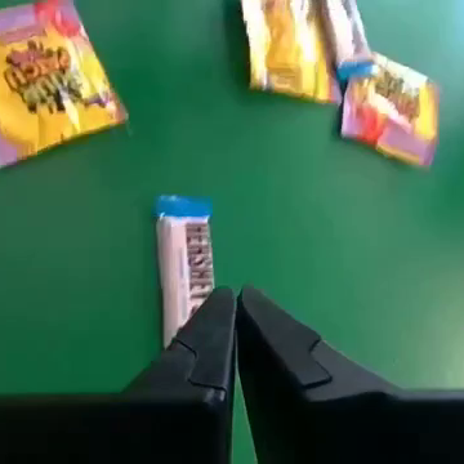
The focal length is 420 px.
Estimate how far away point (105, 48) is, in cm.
24.5
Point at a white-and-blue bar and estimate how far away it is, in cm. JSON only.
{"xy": [186, 258], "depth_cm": 23.0}
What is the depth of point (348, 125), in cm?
28.9
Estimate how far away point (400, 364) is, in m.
0.272
